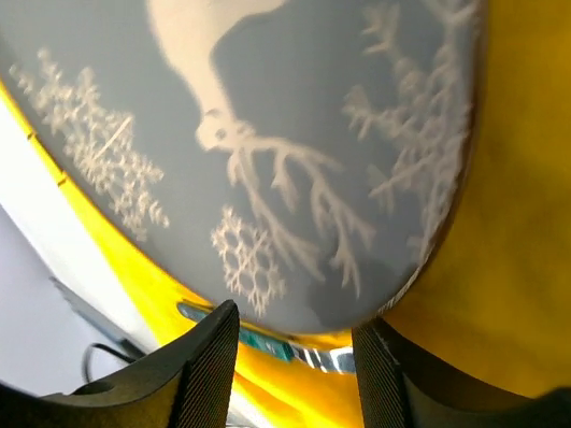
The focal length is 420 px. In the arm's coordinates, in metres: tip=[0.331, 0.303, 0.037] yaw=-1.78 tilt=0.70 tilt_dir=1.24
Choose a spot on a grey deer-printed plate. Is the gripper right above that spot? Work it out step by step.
Grey deer-printed plate: pixel (271, 144)
Where the gripper would land: (303, 298)
Gap right in the image ≈ -0.016 m
Gap up in the image ≈ 0.055 m
Image right, in the arm's axes = (cos(yaw), sin(yaw)) = (cos(-1.78), sin(-1.78)) = (-0.208, -0.978)
Image up, in the arm's axes = (-sin(yaw), cos(yaw)) = (0.978, -0.208)
Move = gap right × image right + gap up × image up = -0.016 × (-0.208, -0.978) + 0.055 × (0.978, -0.208) = (0.057, 0.004) m
New position = tip + move = (0.331, 0.303) + (0.057, 0.004) = (0.388, 0.307) m
Distance to move = √(0.057² + 0.004²) = 0.057 m
Lined up (within 0.02 m)? 0.057 ≥ 0.02, so no
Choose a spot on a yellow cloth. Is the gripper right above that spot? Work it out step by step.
Yellow cloth: pixel (527, 300)
Where the gripper would land: (303, 298)
Gap right in the image ≈ 0.063 m
Gap up in the image ≈ 0.038 m
Image right, in the arm's axes = (cos(yaw), sin(yaw)) = (cos(-1.78), sin(-1.78)) = (-0.208, -0.978)
Image up, in the arm's axes = (-sin(yaw), cos(yaw)) = (0.978, -0.208)
Move = gap right × image right + gap up × image up = 0.063 × (-0.208, -0.978) + 0.038 × (0.978, -0.208) = (0.024, -0.070) m
New position = tip + move = (0.331, 0.303) + (0.024, -0.070) = (0.355, 0.233) m
Distance to move = √(0.024² + (-0.070)²) = 0.074 m
Lined up (within 0.02 m)? 0.074 ≥ 0.02, so no
